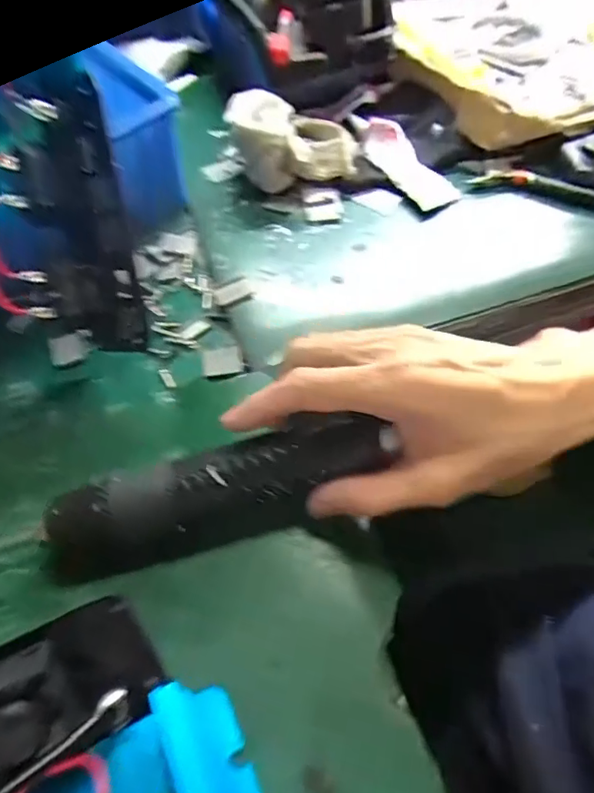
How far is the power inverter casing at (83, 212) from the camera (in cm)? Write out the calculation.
Edge pixels: (46, 75), (112, 351)
Real span parallel to the image plane ≈ 15.1 cm
Apparent span = sqrt((112 - 46)^2 + (351 - 75)^2) = 284 px
Focal length ≈ 530 px
Distance from the camera = focal length * real span / apparent span = 530 * 15.1 / 284 = 28.2 cm
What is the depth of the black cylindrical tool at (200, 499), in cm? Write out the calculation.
Edge pixels: (48, 551), (397, 437)
Real span parallel to the image plane ≈ 17.4 cm
Apparent span = sqrt((397 - 48)^2 + (551 - 437)^2) = 367 px
Distance from the camera = focal length * real span / apparent span = 530 * 17.4 / 367 = 25.1 cm
